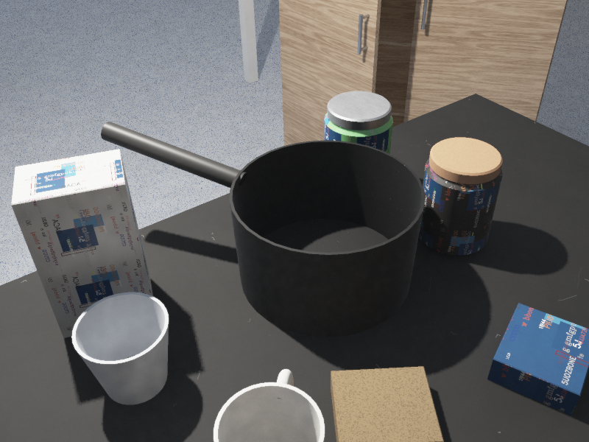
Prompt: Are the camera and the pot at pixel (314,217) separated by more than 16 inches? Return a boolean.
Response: true

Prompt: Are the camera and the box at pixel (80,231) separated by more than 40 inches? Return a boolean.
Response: false

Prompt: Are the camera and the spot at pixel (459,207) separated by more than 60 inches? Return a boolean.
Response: false

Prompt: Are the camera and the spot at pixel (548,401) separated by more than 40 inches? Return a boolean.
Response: false

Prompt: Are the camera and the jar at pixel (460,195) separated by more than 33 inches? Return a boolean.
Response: false

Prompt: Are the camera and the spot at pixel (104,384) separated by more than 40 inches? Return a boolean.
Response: false

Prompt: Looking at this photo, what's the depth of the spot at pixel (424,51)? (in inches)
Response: 73.6

